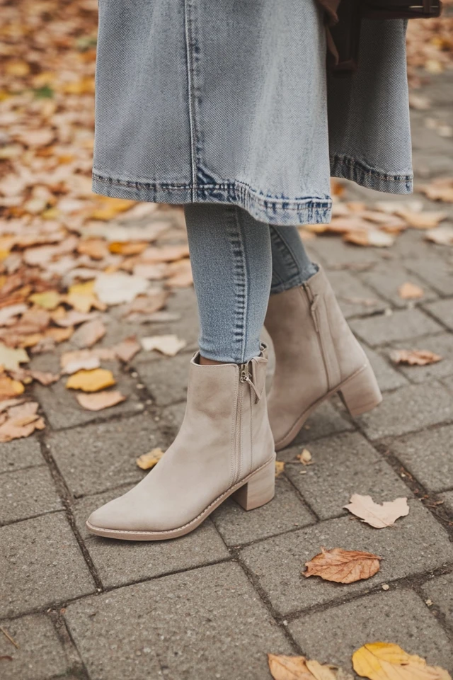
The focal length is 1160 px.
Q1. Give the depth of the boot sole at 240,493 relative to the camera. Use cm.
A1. 138.8

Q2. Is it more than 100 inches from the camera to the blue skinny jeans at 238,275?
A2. No

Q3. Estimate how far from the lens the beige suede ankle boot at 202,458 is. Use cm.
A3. 133.3

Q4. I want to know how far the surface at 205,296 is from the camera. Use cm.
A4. 129.1

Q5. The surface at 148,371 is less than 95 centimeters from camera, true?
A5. No

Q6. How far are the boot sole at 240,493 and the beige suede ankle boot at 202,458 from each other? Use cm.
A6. 8.4

